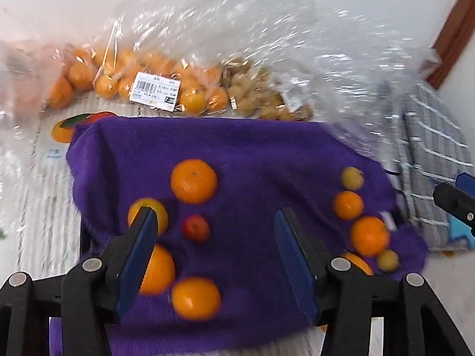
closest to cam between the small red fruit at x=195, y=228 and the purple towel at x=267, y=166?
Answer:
the small red fruit
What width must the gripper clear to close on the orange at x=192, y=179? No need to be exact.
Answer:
43 millimetres
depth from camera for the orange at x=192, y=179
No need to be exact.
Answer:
235 millimetres
